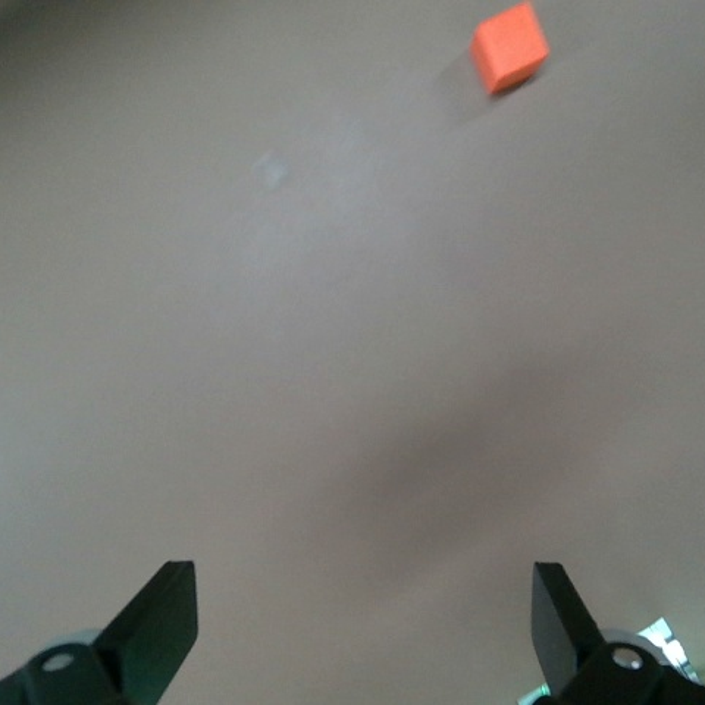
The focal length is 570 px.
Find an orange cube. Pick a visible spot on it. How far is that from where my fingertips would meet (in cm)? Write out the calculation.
Where the fingertips would meet: at (366, 574), depth ≈ 16.4 cm
Orange cube: at (510, 47), depth ≈ 50.0 cm
Ahead = object depth - fingertip depth = 50.0 - 16.4 = 33.6 cm
Right of the fingertips ≈ 10.6 cm
Down from the fingertips ≈ -33.7 cm
Straight-line distance = √(ahead² + right² + down²) = √(33.6² + 10.6² + (-33.7)²) = 48.8 cm
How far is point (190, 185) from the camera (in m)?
0.552
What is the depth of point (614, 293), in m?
0.583
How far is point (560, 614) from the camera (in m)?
0.122
